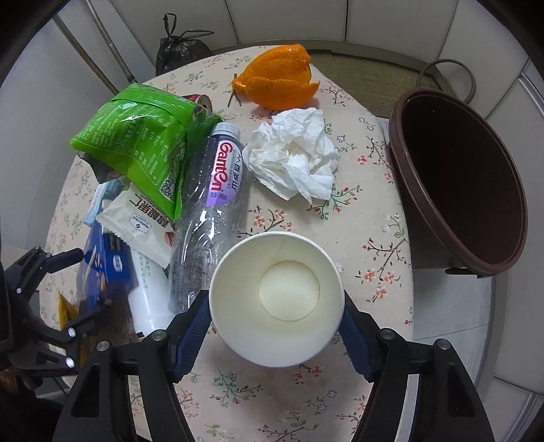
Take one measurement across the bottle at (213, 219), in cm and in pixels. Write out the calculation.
Real size ≈ 4.7 cm
Edges: (181, 214), (238, 224)
Apparent size = √((238 - 181)² + (224 - 214)²) = 58 px
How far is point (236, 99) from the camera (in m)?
0.235
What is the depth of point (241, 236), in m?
0.195
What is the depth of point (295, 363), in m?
0.089
